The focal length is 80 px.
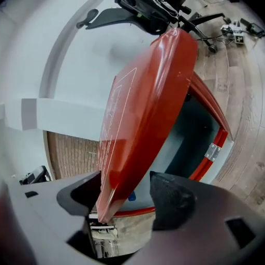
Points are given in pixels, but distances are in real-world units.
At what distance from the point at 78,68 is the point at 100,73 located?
0.31 m

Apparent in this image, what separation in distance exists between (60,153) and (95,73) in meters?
1.39

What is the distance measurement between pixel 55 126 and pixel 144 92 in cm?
117.0

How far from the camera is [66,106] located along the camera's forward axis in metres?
0.70

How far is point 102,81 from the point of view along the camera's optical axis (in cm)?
88.8

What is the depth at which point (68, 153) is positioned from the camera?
104.9 cm

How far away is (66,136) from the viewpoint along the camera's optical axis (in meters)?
0.97

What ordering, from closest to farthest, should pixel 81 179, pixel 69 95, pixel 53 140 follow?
pixel 81 179
pixel 69 95
pixel 53 140

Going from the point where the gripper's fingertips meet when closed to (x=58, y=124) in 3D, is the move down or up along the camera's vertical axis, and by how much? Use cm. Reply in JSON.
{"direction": "up", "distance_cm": 15.4}

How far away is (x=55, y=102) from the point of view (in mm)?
630

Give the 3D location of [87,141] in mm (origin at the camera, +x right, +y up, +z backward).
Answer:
(-696, -133, -1099)

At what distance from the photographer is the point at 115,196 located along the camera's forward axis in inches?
3.65

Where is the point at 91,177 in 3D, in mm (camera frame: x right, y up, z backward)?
(-40, -45, -64)

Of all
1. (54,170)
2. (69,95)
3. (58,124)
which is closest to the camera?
(58,124)

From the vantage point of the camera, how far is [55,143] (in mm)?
930

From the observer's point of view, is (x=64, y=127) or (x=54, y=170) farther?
(x=54, y=170)

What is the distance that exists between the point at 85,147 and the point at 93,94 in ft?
2.69

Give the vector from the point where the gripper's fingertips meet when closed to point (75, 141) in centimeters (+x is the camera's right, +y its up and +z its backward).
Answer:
(-86.4, -7.7, -93.2)

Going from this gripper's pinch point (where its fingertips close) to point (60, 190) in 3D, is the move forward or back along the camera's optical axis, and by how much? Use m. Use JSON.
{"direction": "back", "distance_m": 0.069}

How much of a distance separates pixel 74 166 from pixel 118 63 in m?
1.84

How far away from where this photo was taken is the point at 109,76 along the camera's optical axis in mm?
895

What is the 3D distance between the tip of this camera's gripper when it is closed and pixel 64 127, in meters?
1.05

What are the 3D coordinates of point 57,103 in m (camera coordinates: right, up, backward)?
(-0.860, 0.346, -0.648)

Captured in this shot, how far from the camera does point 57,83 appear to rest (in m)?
0.69

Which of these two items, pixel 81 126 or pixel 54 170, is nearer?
pixel 81 126

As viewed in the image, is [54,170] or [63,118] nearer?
[63,118]

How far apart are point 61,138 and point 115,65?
4.418 ft
